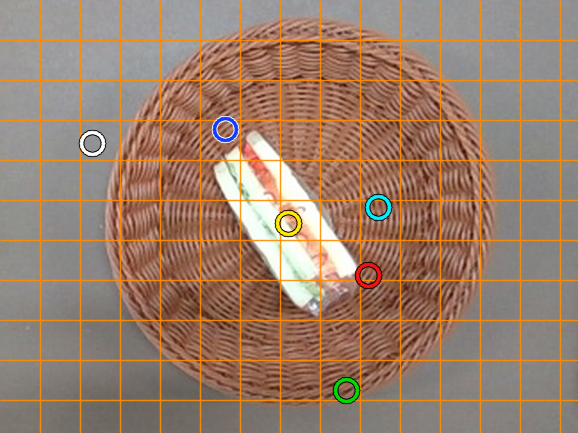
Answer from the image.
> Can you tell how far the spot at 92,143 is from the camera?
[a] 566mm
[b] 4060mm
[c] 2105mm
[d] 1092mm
a
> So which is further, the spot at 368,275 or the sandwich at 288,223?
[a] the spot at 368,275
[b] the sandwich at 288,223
a
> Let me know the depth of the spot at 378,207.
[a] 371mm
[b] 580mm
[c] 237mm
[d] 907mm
b
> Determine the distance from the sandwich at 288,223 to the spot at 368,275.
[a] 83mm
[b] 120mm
b
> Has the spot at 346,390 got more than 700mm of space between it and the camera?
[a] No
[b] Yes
a
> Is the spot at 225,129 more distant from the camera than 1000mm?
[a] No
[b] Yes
a
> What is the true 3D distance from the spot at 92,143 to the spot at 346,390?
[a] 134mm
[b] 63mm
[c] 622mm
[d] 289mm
d
